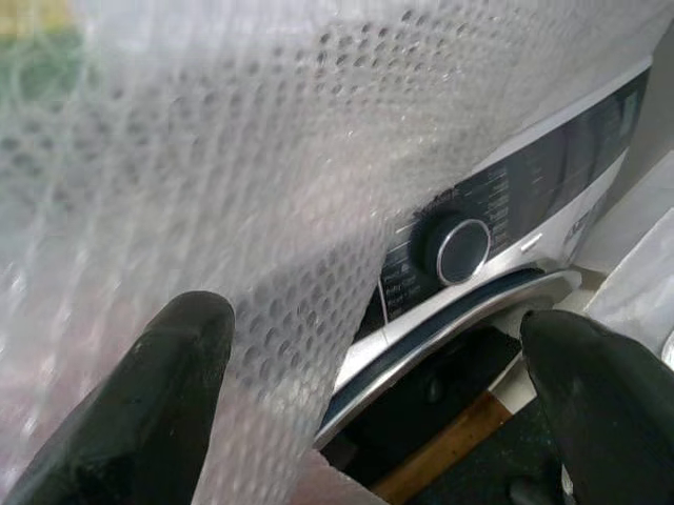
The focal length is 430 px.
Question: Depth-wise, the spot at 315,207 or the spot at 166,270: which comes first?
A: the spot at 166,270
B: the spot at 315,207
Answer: A: the spot at 166,270

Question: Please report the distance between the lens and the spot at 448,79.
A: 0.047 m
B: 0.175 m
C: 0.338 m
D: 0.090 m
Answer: B: 0.175 m

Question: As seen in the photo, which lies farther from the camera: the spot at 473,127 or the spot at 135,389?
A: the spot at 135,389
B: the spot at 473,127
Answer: B: the spot at 473,127

